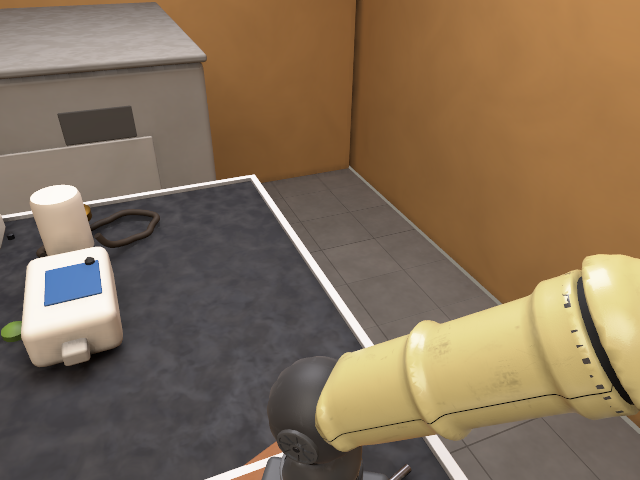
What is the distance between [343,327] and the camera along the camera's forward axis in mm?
946

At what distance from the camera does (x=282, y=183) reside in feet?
10.293

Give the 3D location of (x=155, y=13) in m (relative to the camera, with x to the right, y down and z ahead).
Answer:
(-0.671, -0.924, 2.026)

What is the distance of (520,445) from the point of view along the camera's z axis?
158.2 centimetres

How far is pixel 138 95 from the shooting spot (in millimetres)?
1427

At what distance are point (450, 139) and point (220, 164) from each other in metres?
1.380

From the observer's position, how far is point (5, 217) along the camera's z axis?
4.125ft

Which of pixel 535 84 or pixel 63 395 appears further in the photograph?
pixel 535 84

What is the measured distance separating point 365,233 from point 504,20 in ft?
3.960

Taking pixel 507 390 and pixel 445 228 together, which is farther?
pixel 445 228

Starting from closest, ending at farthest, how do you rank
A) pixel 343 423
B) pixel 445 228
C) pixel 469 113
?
1. pixel 343 423
2. pixel 469 113
3. pixel 445 228

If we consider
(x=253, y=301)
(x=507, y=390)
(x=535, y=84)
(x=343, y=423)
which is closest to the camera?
(x=507, y=390)

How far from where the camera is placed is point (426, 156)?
2482 millimetres

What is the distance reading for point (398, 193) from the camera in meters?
2.821

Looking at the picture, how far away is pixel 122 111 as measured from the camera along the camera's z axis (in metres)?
1.430

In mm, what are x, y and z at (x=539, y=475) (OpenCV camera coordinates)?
(662, 710, 1497)

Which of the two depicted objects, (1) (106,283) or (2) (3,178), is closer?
(1) (106,283)

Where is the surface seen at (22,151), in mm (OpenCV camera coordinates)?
(-829, -247, 1385)

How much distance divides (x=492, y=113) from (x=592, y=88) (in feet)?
1.525

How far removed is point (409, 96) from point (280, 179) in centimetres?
102.7

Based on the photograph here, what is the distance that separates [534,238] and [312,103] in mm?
1616

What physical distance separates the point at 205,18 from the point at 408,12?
1020mm

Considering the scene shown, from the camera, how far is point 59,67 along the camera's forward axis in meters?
1.309
